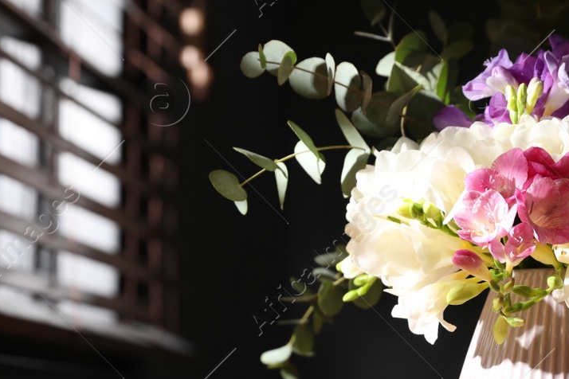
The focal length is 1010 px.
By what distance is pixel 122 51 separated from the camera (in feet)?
5.20

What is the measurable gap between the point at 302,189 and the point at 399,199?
4.21ft

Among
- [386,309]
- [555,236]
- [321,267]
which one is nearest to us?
[555,236]

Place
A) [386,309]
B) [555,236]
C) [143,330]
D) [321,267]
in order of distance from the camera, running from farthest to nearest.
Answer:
[386,309], [143,330], [321,267], [555,236]

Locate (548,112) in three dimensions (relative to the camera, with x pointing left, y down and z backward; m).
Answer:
(-0.20, -0.06, -0.75)

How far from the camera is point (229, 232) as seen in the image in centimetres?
182

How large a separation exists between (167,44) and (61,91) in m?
0.39

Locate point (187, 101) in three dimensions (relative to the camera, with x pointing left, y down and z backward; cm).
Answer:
(16, -14, -168)

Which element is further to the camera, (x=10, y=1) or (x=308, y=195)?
(x=308, y=195)

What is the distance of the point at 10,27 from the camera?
137 centimetres

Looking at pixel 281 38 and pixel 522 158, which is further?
pixel 281 38

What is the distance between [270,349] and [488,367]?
111 centimetres

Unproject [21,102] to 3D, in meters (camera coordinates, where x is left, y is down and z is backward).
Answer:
(0.37, -0.12, -1.46)

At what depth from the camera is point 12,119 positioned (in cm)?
123

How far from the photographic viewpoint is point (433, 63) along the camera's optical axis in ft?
2.86

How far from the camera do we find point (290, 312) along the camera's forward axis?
191 centimetres

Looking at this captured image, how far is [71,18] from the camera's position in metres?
1.51

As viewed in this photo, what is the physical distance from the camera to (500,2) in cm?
91

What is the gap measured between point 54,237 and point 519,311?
2.49 feet

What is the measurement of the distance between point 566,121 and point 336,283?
255 millimetres

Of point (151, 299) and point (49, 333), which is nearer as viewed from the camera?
point (49, 333)

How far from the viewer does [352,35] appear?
2010 millimetres

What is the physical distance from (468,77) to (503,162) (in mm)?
1312
